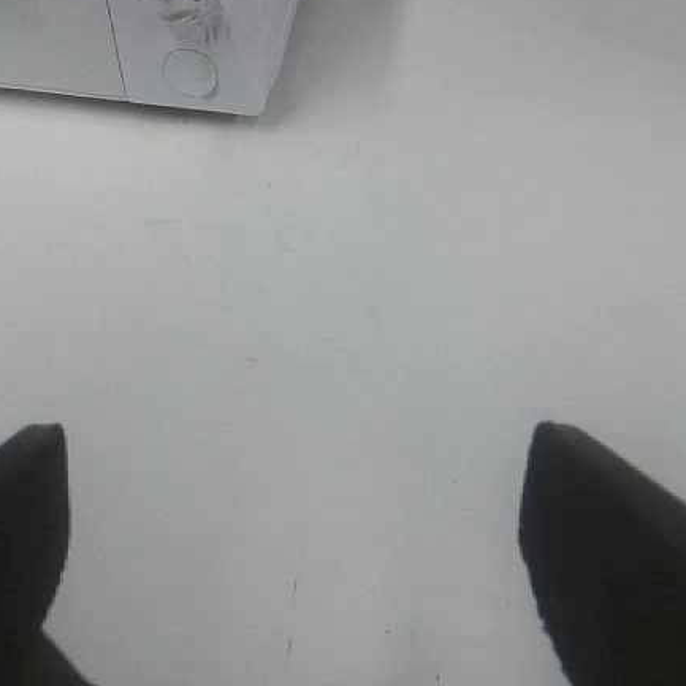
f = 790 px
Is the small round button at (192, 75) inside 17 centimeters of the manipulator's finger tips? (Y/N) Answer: N
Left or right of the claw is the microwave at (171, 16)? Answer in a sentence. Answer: The microwave at (171, 16) is positioned to the gripper's left.
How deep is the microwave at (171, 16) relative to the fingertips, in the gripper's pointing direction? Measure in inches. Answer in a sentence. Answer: In the pointing direction, the distance still to close between the jaws and the microwave at (171, 16) is 14.7 inches.
